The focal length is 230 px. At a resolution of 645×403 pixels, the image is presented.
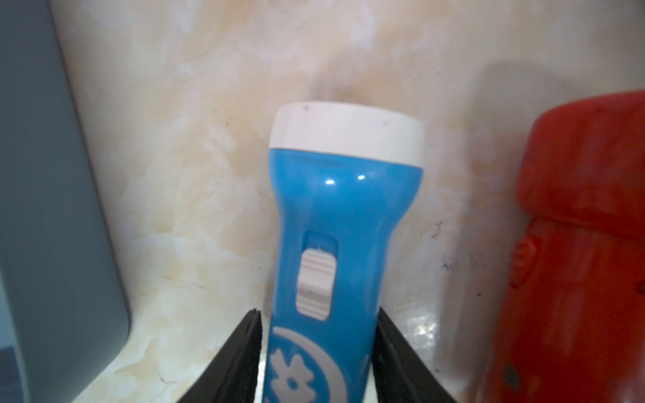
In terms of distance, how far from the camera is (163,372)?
108 millimetres

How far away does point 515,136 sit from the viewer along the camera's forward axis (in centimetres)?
9.0

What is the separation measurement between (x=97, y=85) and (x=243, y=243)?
4.01 inches

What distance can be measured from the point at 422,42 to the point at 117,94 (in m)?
0.14

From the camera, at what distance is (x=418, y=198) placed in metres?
0.09

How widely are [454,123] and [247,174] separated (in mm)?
90

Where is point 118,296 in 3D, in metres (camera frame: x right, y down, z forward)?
(-0.094, 0.045, 0.108)

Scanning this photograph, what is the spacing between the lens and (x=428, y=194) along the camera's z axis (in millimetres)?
94

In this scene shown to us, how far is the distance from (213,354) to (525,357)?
12.0 centimetres

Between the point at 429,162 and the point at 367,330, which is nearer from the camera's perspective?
the point at 367,330

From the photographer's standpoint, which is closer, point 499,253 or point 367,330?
point 367,330

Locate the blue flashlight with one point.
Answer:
[341, 216]

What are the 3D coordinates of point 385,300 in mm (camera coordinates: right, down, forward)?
(30, 42, 96)

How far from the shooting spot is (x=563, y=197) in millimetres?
66

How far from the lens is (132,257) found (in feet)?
0.36

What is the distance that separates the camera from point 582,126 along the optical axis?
0.205 feet

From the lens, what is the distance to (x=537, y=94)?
8.8 cm
